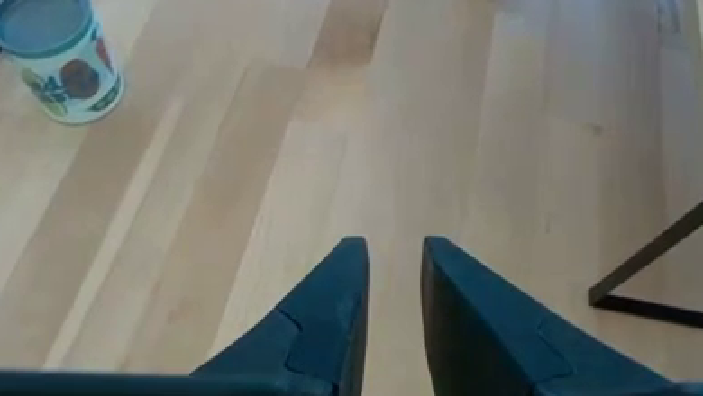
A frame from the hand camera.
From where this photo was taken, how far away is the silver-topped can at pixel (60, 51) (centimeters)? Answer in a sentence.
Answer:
From the lens, the silver-topped can at pixel (60, 51) is about 36.4 cm away.
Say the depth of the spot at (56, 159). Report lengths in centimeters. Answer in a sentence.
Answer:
From the viewpoint of this photo, the spot at (56, 159) is 41.6 cm away.
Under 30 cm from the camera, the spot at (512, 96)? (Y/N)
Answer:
N.
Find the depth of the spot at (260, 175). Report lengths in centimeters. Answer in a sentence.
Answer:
The spot at (260, 175) has a depth from the camera of 42.1 cm.
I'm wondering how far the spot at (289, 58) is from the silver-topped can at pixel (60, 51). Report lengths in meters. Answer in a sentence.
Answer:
A straight line from the silver-topped can at pixel (60, 51) to the spot at (289, 58) would be 0.173 m long.
